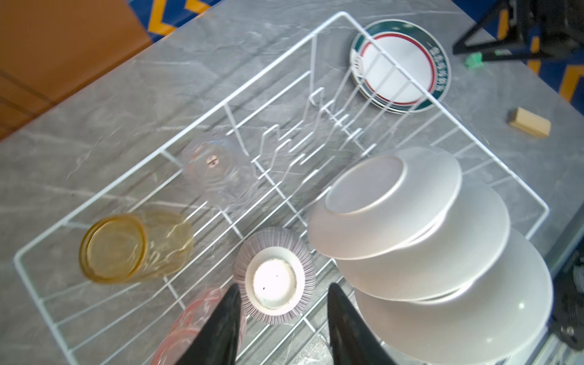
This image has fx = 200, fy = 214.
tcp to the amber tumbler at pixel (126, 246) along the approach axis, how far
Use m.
Close to 0.092 metres.
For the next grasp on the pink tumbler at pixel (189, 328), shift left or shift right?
For the pink tumbler at pixel (189, 328), it's left.
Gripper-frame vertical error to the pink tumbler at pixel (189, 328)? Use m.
Move the gripper 0.114 metres down.
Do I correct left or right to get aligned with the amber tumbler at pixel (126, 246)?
From what I can see, left.
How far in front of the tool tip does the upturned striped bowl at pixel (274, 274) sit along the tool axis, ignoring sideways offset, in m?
Looks like 0.098 metres.
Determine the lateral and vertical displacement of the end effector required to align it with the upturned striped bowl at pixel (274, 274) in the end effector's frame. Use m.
You'd move 0.010 metres left and 0.104 metres down.
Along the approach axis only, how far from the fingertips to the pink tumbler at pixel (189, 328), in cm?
About 5.1 centimetres, forward only.
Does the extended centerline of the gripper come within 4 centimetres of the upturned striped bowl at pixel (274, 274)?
no
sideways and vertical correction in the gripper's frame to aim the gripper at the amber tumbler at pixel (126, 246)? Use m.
It's 0.153 metres left and 0.057 metres down.
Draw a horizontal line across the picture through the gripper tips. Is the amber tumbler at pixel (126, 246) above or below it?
In the picture, the amber tumbler at pixel (126, 246) is above the gripper tips.
